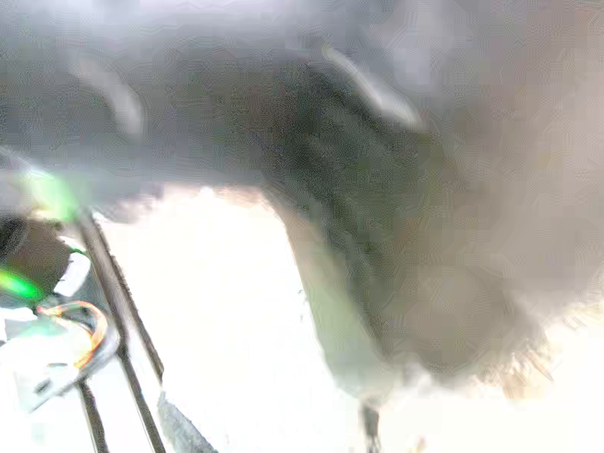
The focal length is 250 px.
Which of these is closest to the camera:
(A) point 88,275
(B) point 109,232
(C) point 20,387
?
(C) point 20,387

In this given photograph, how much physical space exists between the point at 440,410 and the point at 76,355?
276 millimetres

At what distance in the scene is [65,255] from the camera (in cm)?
24.4

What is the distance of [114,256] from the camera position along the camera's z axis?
0.827ft

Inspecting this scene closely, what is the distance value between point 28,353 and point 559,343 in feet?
1.350

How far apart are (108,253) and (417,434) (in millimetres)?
302

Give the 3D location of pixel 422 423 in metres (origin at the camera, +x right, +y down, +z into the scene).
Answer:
(0.084, 0.127, 0.173)

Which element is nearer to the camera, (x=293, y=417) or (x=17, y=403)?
(x=293, y=417)

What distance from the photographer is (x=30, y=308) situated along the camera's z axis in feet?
0.687

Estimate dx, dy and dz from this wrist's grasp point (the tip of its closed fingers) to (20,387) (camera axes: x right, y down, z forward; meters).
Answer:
(-0.211, 0.061, 0.097)

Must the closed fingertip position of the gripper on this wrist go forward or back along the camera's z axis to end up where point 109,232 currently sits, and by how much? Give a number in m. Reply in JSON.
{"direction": "forward", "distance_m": 0.173}

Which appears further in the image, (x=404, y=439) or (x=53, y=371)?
(x=53, y=371)

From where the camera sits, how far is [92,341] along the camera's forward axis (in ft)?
0.680

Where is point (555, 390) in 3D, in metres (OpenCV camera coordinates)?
(0.183, 0.111, 0.179)

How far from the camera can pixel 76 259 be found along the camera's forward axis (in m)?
0.250

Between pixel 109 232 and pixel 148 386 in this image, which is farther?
pixel 109 232

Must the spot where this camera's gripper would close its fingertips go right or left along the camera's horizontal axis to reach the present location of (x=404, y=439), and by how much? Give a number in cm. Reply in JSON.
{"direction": "right", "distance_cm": 6.7}

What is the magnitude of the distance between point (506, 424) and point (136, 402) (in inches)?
10.32

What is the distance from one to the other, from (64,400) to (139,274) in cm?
9.5

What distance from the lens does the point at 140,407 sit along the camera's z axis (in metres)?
0.186

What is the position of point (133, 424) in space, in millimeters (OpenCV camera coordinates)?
(-118, 130, 181)

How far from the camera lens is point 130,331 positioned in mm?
214

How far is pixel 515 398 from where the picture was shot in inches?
7.01

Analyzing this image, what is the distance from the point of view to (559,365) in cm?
18.7

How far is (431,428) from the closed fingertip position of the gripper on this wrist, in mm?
140

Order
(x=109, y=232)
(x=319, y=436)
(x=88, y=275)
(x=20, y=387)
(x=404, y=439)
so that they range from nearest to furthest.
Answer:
(x=319, y=436)
(x=404, y=439)
(x=20, y=387)
(x=88, y=275)
(x=109, y=232)

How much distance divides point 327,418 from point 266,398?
0.51 inches
